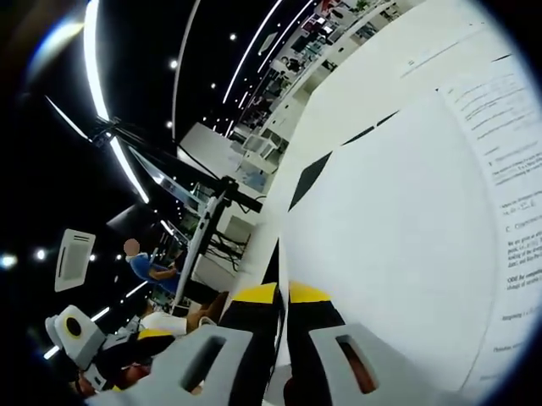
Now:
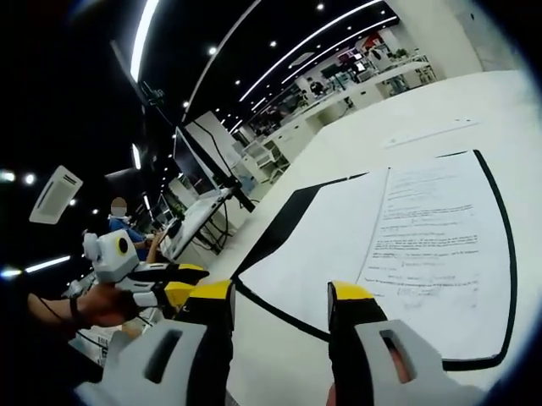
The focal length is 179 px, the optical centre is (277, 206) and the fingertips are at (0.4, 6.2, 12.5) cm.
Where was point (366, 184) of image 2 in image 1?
[412, 119]
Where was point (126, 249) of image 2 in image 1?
[79, 330]
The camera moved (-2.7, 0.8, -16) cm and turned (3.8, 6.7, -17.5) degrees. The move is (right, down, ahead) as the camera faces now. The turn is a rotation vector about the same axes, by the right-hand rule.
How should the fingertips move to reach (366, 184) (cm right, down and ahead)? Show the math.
Match in image 1: (412, 119)
Lens distortion: too large to triangulate
Estimated depth ≈ 31.1 cm
Right of the camera ≈ 16.8 cm
Down from the camera ≈ -4.2 cm
From the fingertips = (right, down, depth) - fingertips = (16.8, -4.2, 31.1) - (0.4, 6.2, 12.5) = (16.4, -10.4, 18.6) cm
Would the fingertips close on that exact spot? no
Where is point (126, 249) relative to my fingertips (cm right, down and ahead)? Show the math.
Match in image 1: (79, 330)
Lens distortion: too large to triangulate
Estimated depth ≈ 18.9 cm
Right of the camera ≈ -22.4 cm
Down from the camera ≈ 6.2 cm
From the fingertips = (right, down, depth) - fingertips = (-22.4, 6.2, 18.9) - (0.4, 6.2, 12.5) = (-22.8, 0.0, 6.4) cm
Would the fingertips close on that exact spot? no
